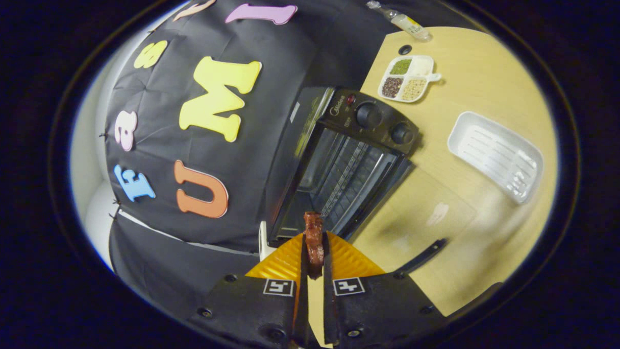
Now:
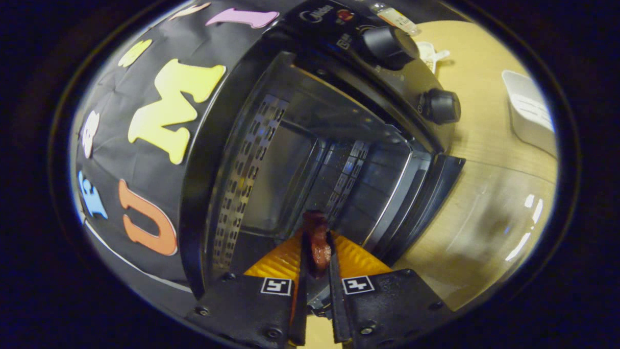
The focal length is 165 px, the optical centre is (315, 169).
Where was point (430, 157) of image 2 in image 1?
[396, 156]
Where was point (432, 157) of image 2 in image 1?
[397, 156]
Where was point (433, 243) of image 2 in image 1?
[396, 203]
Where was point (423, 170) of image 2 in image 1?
[391, 163]
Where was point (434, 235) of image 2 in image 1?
[397, 199]
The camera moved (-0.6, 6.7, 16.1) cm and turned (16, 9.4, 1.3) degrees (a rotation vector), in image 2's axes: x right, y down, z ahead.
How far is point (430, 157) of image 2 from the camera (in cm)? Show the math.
Match in image 1: (396, 156)
Lens distortion: too large to triangulate
Depth ≈ 12.6 cm
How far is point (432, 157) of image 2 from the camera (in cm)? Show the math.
Match in image 1: (397, 156)
Lens distortion: too large to triangulate
Depth ≈ 12.5 cm
